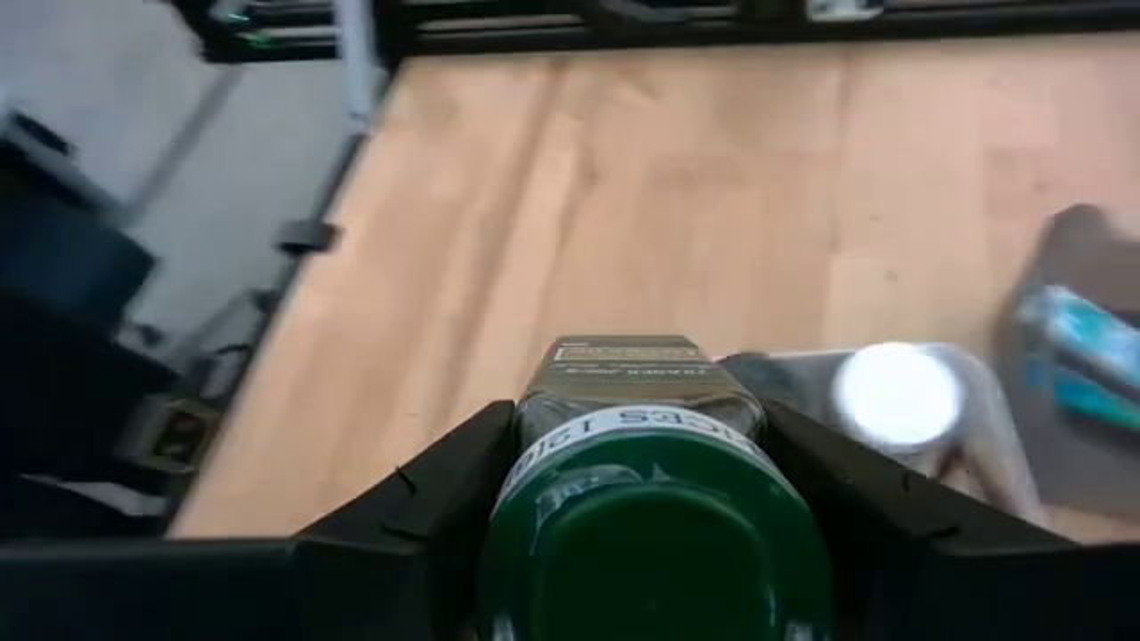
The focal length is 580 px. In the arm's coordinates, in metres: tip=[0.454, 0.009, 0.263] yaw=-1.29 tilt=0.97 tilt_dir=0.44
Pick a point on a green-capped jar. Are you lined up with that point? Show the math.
Green-capped jar: pixel (651, 508)
Going straight down, the gripper lands at: (627, 422)
Offset right in the image ≈ 0.007 m
Offset up in the image ≈ -0.026 m
Image right, in the arm's axes = (cos(yaw), sin(yaw)) = (cos(-1.29), sin(-1.29)) = (0.277, -0.961)
Image up, in the arm's axes = (-sin(yaw), cos(yaw)) = (0.961, 0.277)
Move = offset right × image right + offset up × image up = 0.007 × (0.277, -0.961) + (-0.026) × (0.961, 0.277) = (-0.023, -0.014) m
New position = tip + move = (0.454, 0.009) + (-0.023, -0.014) = (0.431, -0.005) m
Distance to move = √((-0.023)² + (-0.014)²) = 0.027 m
Lined up (within 0.02 m)? 0.027 ≥ 0.02, so no
